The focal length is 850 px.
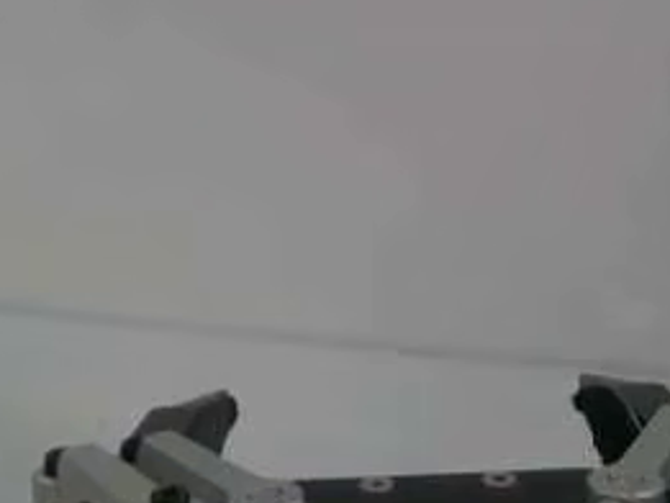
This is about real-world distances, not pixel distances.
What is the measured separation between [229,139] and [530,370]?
27.7 cm

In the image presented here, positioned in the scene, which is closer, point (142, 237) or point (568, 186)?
point (568, 186)

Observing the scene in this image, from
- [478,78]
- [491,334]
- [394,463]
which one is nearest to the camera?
[394,463]

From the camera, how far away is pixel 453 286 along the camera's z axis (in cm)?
62.5

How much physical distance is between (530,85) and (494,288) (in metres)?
0.150

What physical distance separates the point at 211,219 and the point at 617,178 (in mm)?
295

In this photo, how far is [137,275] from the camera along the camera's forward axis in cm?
65.7

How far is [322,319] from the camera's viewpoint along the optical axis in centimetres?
64.7

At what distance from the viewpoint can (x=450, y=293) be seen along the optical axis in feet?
2.058

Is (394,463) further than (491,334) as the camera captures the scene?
No

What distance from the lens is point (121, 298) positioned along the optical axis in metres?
0.666

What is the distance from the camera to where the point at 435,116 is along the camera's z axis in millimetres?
590

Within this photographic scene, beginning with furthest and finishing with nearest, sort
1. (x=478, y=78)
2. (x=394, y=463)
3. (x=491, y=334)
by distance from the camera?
1. (x=491, y=334)
2. (x=478, y=78)
3. (x=394, y=463)

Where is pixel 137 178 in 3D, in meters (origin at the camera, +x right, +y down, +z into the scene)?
(-0.146, -0.055, 0.634)

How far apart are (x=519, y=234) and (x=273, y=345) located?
20.2 centimetres

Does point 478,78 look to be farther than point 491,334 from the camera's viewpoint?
No

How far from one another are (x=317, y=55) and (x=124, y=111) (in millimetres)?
149

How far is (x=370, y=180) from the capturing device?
61.0 centimetres

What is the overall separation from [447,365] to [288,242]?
0.487 feet

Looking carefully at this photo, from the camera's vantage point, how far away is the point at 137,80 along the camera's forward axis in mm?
612

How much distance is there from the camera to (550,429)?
1.745 feet

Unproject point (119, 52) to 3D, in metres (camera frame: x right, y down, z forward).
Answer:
(-0.155, -0.144, 0.609)

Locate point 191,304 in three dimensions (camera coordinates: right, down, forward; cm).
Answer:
(-11.0, 4.0, 65.8)
